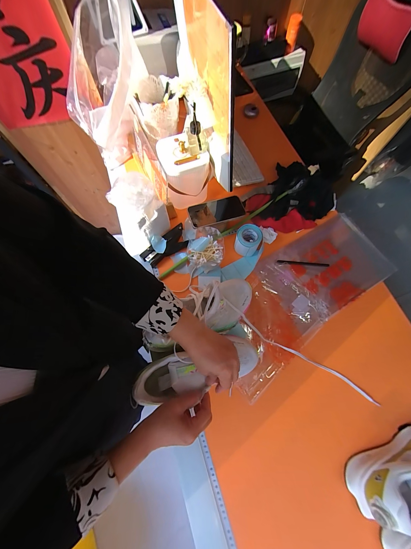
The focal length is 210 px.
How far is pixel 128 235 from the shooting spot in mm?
555

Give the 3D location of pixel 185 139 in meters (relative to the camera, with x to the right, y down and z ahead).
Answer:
(-0.049, -0.334, 0.523)

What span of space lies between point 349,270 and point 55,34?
1.039 m

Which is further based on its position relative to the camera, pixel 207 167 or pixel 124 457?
pixel 207 167

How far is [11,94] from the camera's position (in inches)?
25.92

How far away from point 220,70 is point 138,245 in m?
0.431

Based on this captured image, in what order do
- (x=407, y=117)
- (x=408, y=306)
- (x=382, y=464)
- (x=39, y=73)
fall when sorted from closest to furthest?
(x=382, y=464)
(x=39, y=73)
(x=407, y=117)
(x=408, y=306)

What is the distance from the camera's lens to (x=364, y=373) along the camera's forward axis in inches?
19.95

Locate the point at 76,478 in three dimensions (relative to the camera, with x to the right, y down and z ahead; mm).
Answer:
(-168, 266, 277)

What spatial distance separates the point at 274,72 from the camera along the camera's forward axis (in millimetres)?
1007

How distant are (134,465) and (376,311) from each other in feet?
2.087

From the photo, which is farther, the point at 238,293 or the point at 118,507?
the point at 118,507

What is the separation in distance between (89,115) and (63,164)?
415 millimetres

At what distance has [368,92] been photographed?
1.046m

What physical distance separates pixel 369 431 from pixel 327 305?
0.277 m

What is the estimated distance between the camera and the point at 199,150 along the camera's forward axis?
1.738 feet

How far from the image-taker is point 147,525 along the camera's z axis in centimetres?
96.0

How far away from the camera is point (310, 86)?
1.158m

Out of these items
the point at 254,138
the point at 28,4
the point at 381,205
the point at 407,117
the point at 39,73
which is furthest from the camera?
the point at 381,205

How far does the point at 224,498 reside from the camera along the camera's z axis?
1.400ft

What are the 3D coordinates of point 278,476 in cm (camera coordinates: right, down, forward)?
(15.1, 42.1, 44.2)

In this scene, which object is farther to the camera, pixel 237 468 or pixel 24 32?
pixel 24 32

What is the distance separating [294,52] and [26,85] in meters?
1.085
